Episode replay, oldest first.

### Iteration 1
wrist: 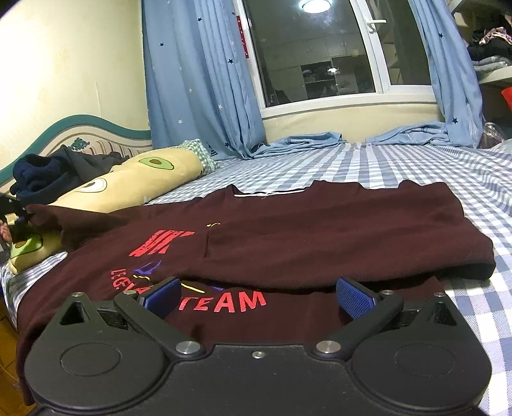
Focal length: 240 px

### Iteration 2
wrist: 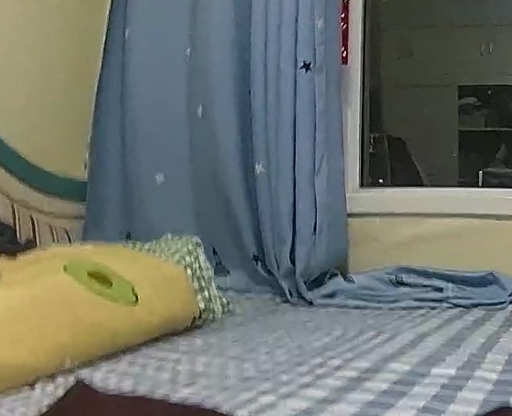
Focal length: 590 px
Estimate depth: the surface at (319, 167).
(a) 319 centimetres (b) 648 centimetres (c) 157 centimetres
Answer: c
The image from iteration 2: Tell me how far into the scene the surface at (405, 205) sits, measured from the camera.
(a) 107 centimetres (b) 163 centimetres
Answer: b
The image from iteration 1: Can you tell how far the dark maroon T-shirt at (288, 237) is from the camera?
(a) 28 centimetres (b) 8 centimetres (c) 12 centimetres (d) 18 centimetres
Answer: a
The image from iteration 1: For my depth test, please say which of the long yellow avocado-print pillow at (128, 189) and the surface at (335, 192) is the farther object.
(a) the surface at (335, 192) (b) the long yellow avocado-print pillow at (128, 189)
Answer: b
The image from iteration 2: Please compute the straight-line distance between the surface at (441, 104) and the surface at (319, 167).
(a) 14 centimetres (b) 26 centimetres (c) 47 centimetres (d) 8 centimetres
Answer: c
